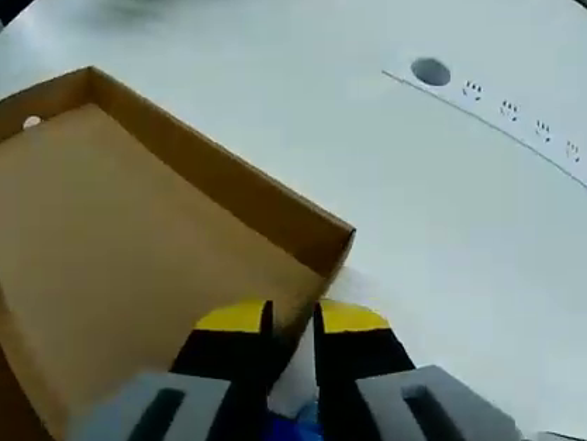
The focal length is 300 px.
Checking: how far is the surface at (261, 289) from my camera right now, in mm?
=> 160mm
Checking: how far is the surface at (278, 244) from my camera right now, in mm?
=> 177mm
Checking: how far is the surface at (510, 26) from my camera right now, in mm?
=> 258mm
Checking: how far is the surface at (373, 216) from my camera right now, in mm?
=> 194mm
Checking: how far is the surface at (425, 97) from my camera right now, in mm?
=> 225mm
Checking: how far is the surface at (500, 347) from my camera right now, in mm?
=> 150mm
